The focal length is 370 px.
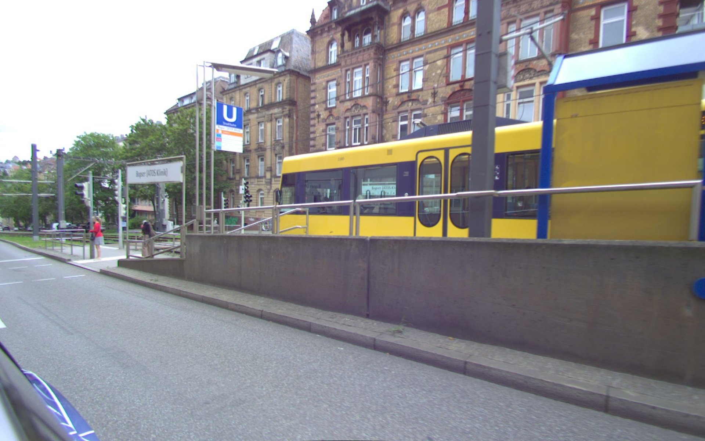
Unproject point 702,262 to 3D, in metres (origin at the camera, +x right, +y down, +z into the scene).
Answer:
(2.71, 0.32, 2.80)

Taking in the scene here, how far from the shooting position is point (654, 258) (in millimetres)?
2952

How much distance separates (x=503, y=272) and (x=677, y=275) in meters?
1.31

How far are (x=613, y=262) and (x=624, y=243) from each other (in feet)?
0.59

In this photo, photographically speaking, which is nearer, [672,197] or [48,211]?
[672,197]

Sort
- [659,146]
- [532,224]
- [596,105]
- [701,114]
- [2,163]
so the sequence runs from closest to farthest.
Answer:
[701,114], [659,146], [596,105], [532,224], [2,163]

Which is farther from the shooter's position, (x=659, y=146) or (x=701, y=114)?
(x=659, y=146)

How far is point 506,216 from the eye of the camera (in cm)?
687

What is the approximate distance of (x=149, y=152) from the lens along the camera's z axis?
139 feet

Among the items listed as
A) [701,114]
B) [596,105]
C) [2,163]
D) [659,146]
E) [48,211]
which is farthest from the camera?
[48,211]

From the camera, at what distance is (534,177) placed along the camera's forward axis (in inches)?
341

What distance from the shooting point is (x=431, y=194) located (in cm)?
455

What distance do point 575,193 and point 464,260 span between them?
1.26 meters

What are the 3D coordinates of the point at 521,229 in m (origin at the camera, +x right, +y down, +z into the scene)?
(3.13, 0.18, 6.59)

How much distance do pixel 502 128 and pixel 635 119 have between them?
3698mm

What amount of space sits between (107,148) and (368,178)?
2176 inches

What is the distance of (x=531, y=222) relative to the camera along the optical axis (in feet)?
21.2

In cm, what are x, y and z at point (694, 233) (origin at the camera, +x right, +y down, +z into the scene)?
(291, 12, 306)

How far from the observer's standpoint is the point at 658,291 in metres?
2.93

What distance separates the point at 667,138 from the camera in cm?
316

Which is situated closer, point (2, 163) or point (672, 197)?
point (672, 197)

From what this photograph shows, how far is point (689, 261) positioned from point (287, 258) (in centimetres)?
484

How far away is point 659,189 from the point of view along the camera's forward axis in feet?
10.6
